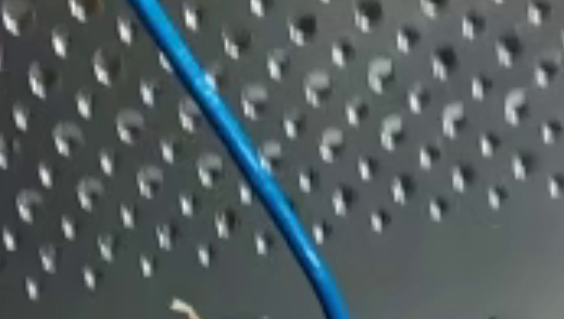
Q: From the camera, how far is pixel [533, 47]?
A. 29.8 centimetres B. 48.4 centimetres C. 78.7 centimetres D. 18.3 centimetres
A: A.
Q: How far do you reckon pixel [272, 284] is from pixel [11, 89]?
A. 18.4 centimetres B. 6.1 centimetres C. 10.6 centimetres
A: C.
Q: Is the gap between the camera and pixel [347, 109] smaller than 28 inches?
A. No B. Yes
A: B.
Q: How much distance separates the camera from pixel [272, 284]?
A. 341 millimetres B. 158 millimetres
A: A.
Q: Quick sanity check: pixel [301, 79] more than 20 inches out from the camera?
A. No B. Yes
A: A.
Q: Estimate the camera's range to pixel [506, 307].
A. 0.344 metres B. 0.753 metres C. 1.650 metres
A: A.
